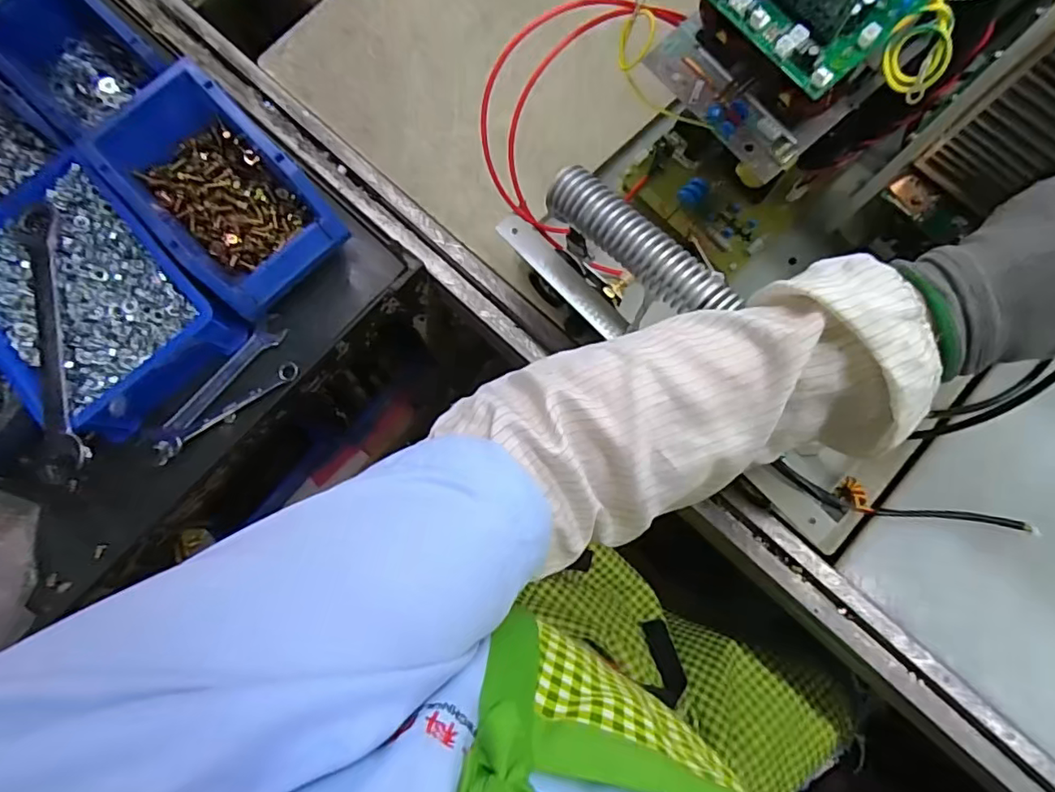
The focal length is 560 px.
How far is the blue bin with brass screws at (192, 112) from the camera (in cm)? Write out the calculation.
Opposite edges: (135, 97), (298, 281)
Real span ≈ 20.5 cm
Span in pixels = √((298 - 135)² + (281 - 97)²) = 246 px
Depth = focal length × real span / span in pixels = 560 × 20.5 / 246 = 46.7 cm
